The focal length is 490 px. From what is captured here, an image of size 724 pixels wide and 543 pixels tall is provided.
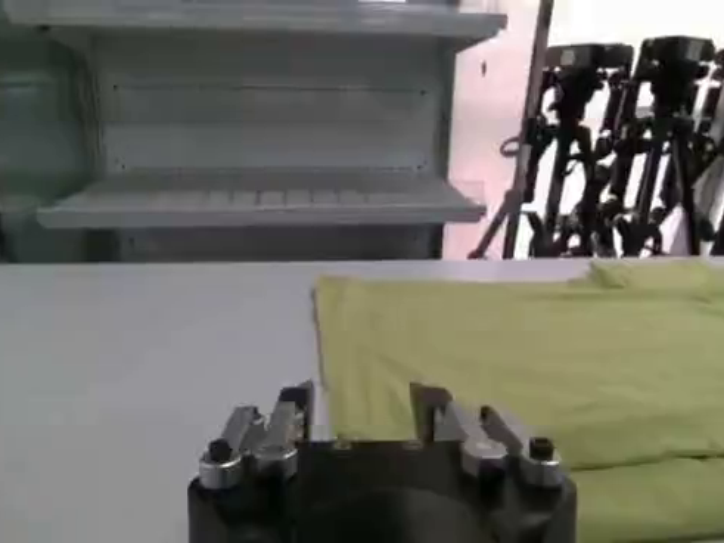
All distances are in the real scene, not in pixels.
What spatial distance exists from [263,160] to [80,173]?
0.444m

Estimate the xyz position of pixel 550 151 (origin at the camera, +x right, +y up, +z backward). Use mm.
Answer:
(483, 309, -1281)

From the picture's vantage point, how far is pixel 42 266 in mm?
489

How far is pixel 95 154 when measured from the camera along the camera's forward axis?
47.18 inches

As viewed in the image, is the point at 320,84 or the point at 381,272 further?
the point at 320,84

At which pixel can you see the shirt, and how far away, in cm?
(555,354), 37.3 cm

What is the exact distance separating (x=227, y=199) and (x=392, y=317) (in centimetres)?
70.1

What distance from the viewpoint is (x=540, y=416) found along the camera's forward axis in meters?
0.303

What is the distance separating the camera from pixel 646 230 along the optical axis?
1332 mm

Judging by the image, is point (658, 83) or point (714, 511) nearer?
point (714, 511)

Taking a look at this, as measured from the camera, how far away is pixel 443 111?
4.322 feet

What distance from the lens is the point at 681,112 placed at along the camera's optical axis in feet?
4.063

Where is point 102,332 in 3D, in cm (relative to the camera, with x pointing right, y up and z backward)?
(-20.4, -4.8, -37.0)

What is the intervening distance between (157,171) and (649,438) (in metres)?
1.226

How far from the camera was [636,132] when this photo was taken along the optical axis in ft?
3.853

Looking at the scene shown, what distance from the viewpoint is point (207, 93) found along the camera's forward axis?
3.970 ft

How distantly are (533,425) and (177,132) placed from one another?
1.185 meters

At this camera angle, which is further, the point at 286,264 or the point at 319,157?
the point at 319,157
